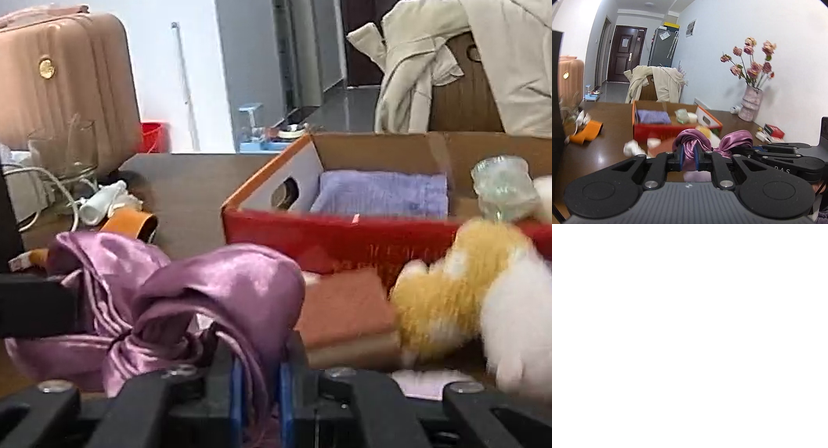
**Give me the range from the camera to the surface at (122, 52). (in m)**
0.765 m.

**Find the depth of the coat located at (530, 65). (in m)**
1.083 m.

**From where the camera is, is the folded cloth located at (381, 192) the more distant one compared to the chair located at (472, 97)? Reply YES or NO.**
NO.

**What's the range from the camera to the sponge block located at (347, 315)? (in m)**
0.359 m.

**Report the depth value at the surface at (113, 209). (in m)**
0.638 m.

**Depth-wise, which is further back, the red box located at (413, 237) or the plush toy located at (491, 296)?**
The red box.

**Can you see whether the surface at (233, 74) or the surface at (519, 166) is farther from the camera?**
The surface at (233, 74).

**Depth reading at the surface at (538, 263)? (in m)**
0.311 m.

